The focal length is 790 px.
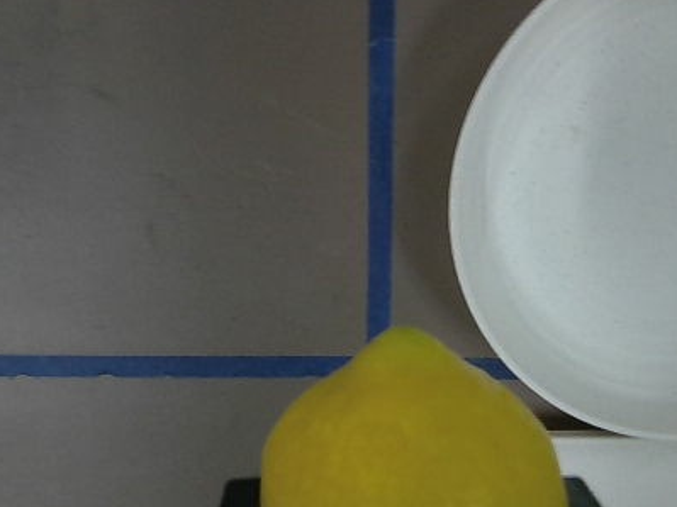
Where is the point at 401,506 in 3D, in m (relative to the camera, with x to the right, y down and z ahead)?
(0.010, 0.039, 0.123)

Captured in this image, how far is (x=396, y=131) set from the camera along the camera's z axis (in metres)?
0.310

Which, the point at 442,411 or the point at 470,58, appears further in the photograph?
the point at 470,58

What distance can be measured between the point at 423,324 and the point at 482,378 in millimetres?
190

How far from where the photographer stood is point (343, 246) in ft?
1.060

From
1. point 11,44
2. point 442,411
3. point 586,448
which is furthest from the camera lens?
point 586,448

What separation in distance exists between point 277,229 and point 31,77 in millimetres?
111

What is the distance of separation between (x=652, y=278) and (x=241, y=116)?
0.180 meters

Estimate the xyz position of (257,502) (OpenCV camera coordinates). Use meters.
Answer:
(-0.015, 0.045, 0.144)

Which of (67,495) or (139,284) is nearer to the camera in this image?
(139,284)

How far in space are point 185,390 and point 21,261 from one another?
86 millimetres

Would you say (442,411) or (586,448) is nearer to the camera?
(442,411)

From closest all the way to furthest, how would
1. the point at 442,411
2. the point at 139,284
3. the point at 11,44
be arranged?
the point at 442,411 < the point at 11,44 < the point at 139,284

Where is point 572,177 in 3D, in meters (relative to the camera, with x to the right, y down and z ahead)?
(0.093, -0.030, 0.311)

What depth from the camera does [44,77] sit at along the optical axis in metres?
0.302

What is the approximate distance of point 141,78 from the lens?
0.302m

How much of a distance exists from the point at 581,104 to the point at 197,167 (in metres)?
0.152

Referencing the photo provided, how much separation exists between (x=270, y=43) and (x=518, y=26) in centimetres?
9.5

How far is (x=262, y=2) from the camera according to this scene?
0.967 feet

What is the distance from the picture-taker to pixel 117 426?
1.130ft

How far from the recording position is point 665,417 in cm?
32.4

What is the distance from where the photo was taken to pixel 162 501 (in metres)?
0.355

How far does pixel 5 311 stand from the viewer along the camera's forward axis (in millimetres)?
329
